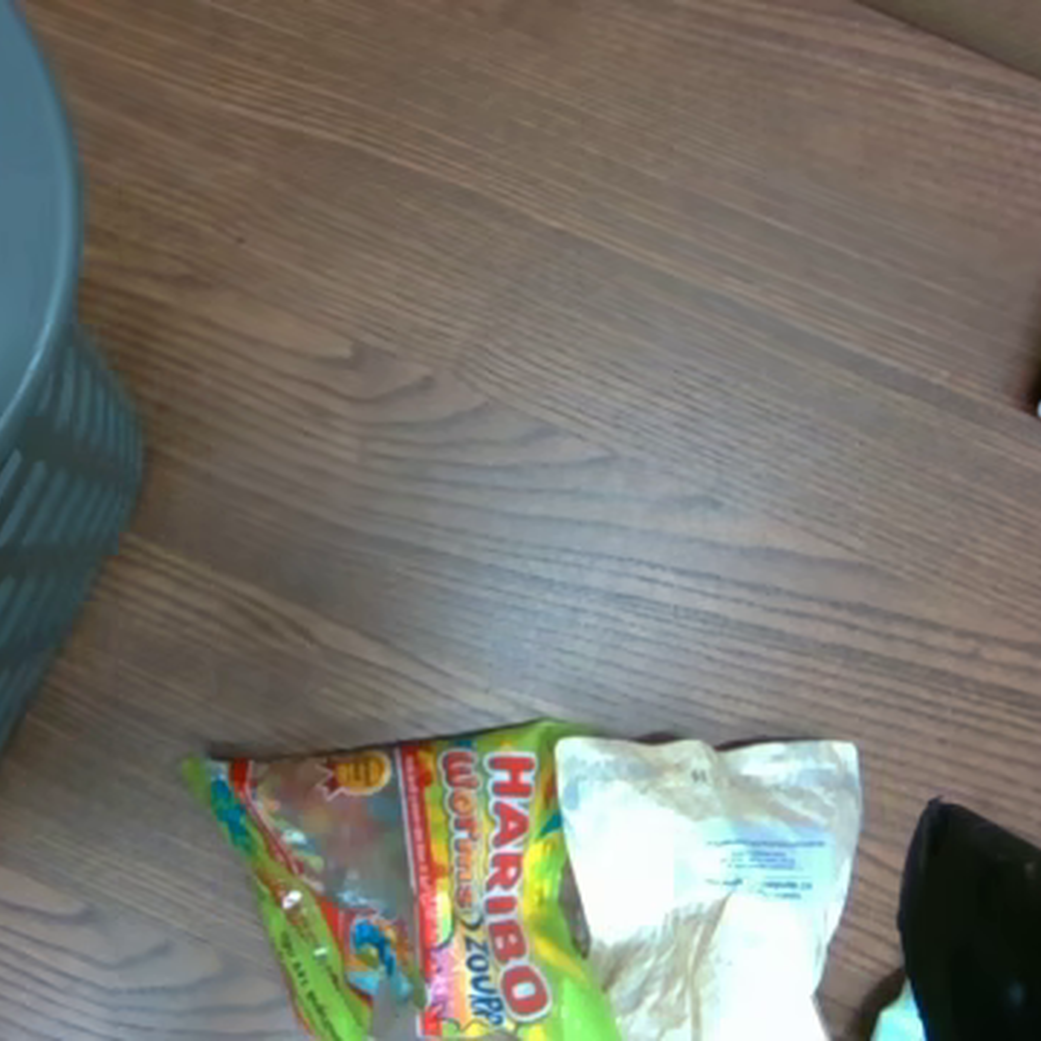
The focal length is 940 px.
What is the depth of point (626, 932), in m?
0.409
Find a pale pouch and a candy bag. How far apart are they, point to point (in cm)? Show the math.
Pale pouch: pixel (715, 834), depth ≈ 38.2 cm
Candy bag: pixel (400, 840), depth ≈ 39.4 cm
Offset across the image ≈ 12.9 cm
Depth offset = 39.4 − 38.2 = 1.2 cm
Total distance = √(offset across the image² + depth offset²) = √(12.9² + 1.2²) = 13.0 cm
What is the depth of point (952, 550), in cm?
44.1
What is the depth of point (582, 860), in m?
0.399
